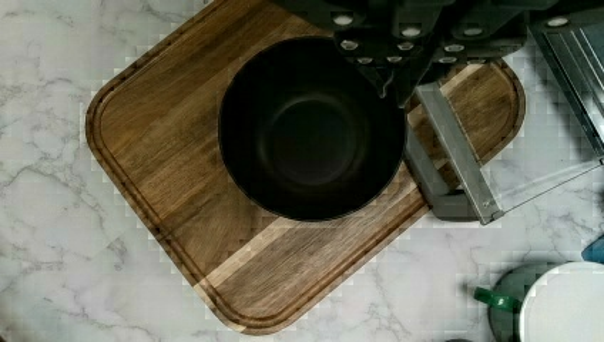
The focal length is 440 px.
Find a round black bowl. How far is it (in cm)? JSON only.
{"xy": [311, 128], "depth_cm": 44.9}
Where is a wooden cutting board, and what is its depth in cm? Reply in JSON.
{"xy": [163, 143], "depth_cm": 45.5}
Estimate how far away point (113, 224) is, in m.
0.458
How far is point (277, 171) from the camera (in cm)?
44.4
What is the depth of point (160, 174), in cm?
45.1
